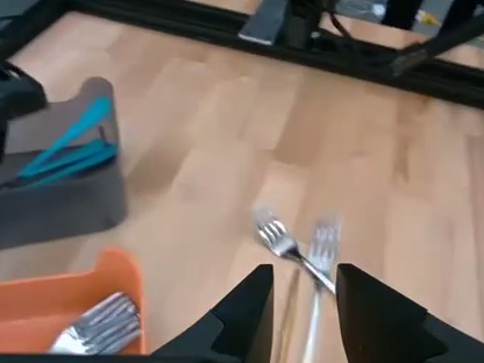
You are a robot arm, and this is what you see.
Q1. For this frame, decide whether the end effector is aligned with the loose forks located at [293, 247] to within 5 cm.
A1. No.

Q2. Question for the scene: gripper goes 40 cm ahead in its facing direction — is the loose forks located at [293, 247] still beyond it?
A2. No.

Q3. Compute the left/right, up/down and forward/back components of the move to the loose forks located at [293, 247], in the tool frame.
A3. 1.3 cm to the right / 10.2 cm down / 23.8 cm forward.

